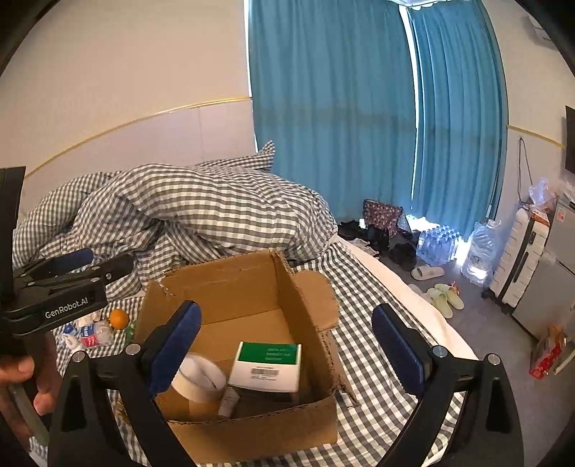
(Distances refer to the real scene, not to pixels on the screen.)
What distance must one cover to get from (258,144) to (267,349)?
134.3 centimetres

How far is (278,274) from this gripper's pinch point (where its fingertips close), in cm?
28.1

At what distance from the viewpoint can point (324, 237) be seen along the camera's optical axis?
53.8cm

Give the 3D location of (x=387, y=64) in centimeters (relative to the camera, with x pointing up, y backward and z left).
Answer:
(152.2, -131.8, -86.0)

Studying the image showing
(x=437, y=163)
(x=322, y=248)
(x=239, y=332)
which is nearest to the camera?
(x=239, y=332)

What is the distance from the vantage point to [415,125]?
1669 millimetres

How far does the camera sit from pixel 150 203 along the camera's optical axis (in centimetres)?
41.6

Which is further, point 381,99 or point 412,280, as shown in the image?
point 381,99

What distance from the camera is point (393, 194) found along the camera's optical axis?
6.453 ft

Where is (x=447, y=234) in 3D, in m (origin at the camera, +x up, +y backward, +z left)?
(0.051, -1.420, -1.262)

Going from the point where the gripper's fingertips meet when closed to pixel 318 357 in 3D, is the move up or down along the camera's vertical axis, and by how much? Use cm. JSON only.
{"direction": "down", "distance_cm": 10.1}

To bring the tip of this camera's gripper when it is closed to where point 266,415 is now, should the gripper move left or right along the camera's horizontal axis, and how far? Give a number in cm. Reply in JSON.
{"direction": "left", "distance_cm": 2.0}

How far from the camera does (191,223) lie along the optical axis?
391mm

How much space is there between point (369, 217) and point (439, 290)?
3.072 ft

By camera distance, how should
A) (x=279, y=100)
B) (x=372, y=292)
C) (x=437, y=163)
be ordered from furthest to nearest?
(x=437, y=163)
(x=279, y=100)
(x=372, y=292)

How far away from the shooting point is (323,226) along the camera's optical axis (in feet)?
1.751

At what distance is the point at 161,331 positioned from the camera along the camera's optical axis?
8.4 centimetres

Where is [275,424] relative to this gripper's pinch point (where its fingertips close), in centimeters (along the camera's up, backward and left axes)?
(-13.2, -2.3, 1.2)

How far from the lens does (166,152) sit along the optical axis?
3.738ft

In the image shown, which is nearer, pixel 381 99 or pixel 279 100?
pixel 279 100

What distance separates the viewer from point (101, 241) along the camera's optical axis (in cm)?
44.1

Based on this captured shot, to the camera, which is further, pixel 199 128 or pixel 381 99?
pixel 381 99

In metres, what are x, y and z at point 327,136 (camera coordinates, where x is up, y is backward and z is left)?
(0.778, -1.511, -0.301)

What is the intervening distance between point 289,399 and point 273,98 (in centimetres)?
152.6

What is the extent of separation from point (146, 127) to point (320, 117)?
1.185 m

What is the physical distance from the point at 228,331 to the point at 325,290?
0.249 meters

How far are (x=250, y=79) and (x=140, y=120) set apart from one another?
0.736 m
